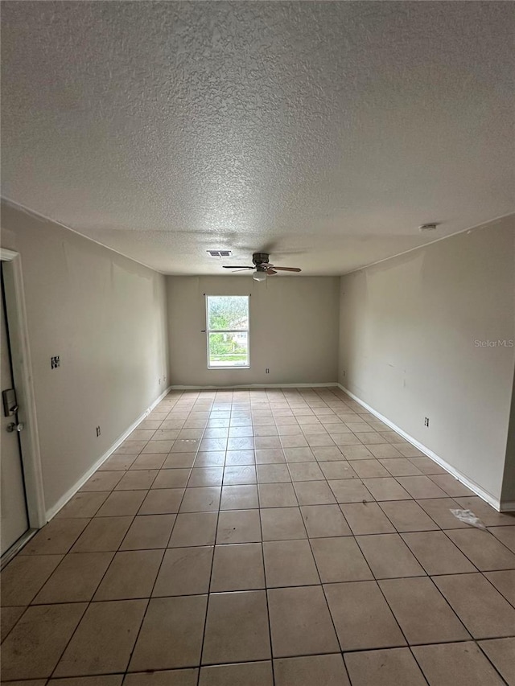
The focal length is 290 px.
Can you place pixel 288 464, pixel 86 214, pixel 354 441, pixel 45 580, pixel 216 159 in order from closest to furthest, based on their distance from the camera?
pixel 216 159
pixel 45 580
pixel 86 214
pixel 288 464
pixel 354 441

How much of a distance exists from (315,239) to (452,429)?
2258 millimetres

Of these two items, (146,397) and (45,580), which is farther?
(146,397)

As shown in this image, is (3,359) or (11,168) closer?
(11,168)

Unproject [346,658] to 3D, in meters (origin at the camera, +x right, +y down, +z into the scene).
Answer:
(0.41, 1.44, 1.32)

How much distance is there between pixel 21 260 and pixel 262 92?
1.88m

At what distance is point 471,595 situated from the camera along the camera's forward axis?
5.27 feet

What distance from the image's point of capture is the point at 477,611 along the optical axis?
1.52 meters

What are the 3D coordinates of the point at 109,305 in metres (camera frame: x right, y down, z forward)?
(-1.62, -0.41, 3.13)

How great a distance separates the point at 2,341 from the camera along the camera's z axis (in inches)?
72.7

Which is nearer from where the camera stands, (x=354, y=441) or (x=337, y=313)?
(x=354, y=441)

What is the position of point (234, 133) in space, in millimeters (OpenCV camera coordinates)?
(-90, -825, 1132)

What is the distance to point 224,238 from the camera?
2.79m

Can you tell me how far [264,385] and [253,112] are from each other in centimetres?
523

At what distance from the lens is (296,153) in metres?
1.28

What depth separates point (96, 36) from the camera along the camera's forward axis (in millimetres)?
737

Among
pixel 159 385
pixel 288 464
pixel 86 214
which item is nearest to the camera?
pixel 86 214

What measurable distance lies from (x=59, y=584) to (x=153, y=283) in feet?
12.9

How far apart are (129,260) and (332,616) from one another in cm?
394

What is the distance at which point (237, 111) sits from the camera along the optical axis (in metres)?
1.01

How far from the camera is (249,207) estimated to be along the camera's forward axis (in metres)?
1.99

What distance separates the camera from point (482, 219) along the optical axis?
225 centimetres

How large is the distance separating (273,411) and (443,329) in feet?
8.66
